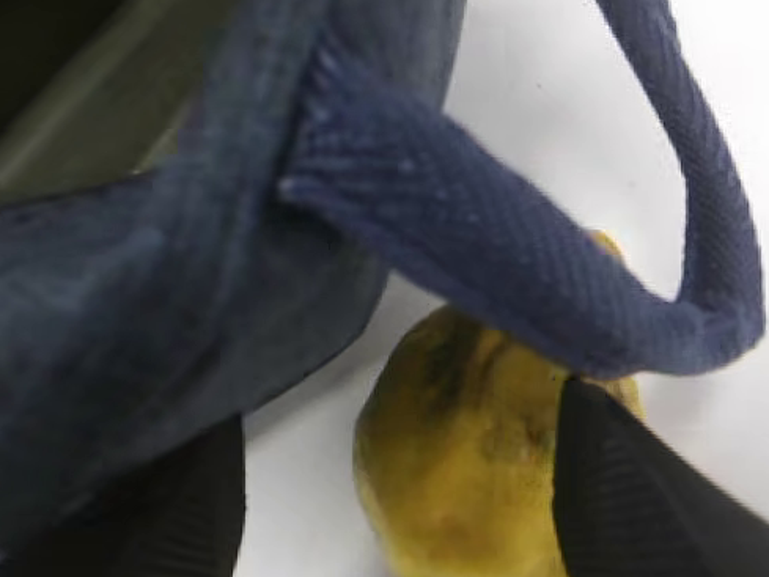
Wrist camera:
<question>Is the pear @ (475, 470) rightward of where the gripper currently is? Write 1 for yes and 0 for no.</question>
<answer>1</answer>
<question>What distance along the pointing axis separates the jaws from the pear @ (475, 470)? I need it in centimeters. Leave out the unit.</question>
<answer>2.3</answer>
